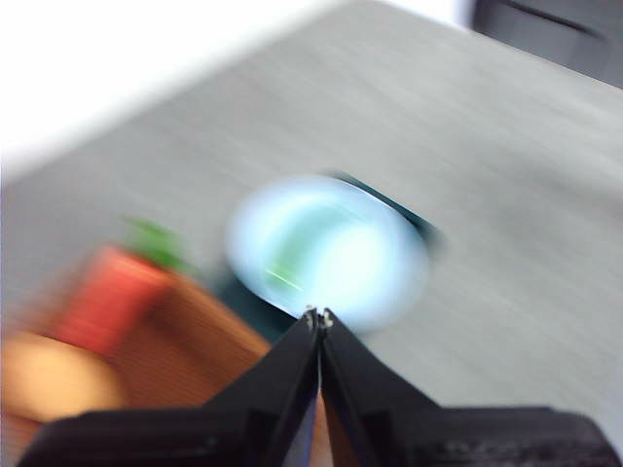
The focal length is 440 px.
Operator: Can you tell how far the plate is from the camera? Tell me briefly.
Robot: Somewhere near 21 in.
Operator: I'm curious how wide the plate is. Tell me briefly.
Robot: Roughly 10 in.
